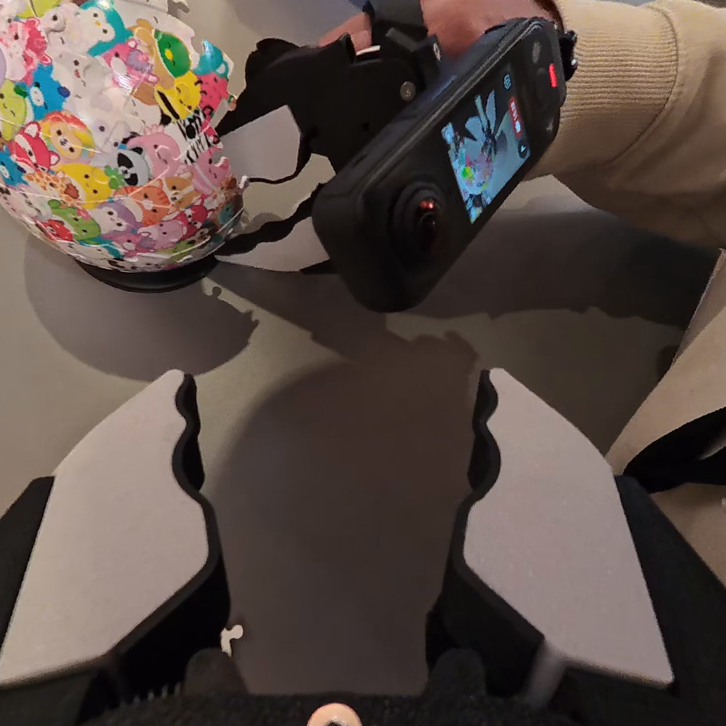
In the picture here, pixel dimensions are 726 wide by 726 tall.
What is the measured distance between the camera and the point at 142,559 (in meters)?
0.068

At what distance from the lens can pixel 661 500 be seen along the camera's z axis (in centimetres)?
26.5

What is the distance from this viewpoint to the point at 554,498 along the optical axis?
0.271ft

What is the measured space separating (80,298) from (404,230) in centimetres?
20.4

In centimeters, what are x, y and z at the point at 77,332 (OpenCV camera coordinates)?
(-15.2, -1.4, 24.6)

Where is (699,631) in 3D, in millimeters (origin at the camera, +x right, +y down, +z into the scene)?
(44, 36, 62)

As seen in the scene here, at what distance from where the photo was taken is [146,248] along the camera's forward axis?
0.206 m

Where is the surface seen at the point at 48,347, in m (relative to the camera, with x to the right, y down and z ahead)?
(-0.164, -0.006, 0.239)

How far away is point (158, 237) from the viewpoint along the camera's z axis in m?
0.203

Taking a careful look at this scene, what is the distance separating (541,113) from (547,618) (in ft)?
0.542

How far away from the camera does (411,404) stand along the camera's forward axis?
28.1cm

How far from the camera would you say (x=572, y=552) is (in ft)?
0.238

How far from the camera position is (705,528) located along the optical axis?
228 millimetres

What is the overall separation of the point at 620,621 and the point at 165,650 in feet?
0.204

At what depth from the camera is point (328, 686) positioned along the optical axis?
20.9cm
